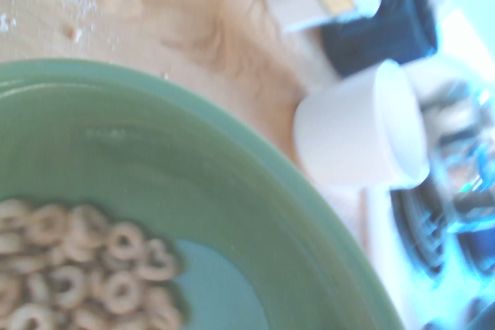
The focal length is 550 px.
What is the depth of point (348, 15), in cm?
44.7
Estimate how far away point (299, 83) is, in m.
0.491
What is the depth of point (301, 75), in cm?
49.8
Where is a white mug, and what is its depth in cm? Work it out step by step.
Position in the image: (358, 131)
Endpoints: (339, 83), (380, 185)
Span in the image = √((380 - 339)² + (185 - 83)²) = 110 px
Real span ≈ 8.8 cm
Depth = focal length × real span / span in the image = 550 × 8.8 / 110 = 44.0 cm
